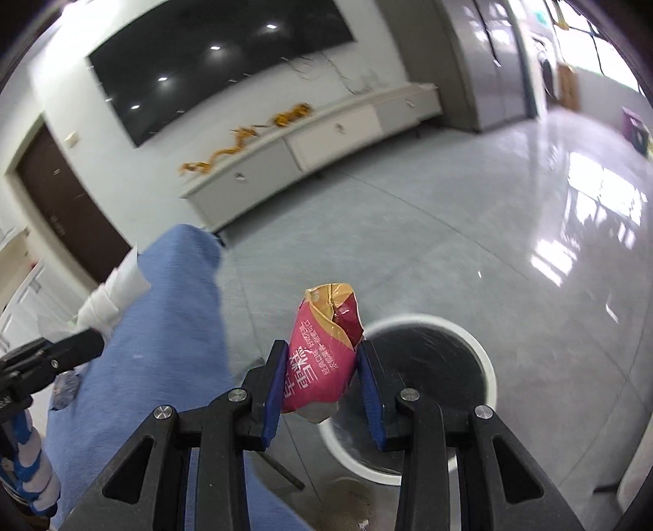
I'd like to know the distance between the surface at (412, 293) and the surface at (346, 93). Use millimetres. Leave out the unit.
1485
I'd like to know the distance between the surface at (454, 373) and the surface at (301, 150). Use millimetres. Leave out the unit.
1305
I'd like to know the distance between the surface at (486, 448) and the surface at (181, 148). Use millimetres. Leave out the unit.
1681
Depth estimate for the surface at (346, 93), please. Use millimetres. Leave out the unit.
1352
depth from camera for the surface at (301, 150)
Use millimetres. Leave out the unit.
1250
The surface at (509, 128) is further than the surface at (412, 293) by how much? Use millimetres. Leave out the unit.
519
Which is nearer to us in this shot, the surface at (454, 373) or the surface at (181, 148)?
surface at (454, 373)
